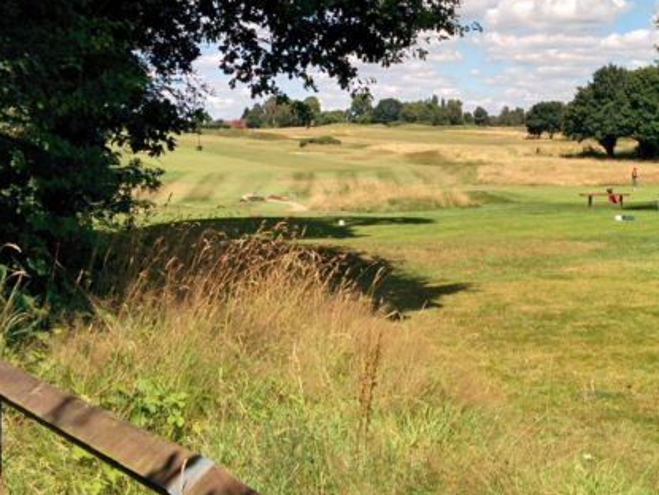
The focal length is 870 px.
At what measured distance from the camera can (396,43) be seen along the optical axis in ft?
47.7

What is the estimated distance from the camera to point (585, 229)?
22.0 metres

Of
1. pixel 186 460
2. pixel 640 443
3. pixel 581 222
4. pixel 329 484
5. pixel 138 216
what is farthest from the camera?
pixel 581 222

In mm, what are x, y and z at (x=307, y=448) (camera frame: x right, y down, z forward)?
(-104, 1062, 4803)

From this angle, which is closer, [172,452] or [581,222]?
[172,452]

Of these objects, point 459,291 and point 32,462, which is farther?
point 459,291

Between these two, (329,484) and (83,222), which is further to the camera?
(83,222)

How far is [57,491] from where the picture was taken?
4857 millimetres

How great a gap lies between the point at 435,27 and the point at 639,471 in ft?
33.9

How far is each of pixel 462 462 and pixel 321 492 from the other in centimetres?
76

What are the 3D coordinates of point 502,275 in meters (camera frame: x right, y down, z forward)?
(3.05, 0.49, 15.08)

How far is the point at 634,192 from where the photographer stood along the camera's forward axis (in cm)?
4382

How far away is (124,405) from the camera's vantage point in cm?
558

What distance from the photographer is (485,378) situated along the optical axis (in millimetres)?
7728

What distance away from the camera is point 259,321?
6.96 m

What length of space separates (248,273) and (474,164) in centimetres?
6175

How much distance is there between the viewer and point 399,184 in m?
43.7

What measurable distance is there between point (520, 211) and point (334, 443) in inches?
1130

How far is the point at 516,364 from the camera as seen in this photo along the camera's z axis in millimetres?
8779

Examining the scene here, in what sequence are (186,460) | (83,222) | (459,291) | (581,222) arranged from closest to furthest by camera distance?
(186,460) < (83,222) < (459,291) < (581,222)

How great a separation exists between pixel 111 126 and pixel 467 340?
14.9 ft

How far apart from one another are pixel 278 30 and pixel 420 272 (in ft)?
16.3

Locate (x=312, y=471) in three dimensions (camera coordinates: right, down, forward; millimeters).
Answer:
(-74, 1136, 4597)
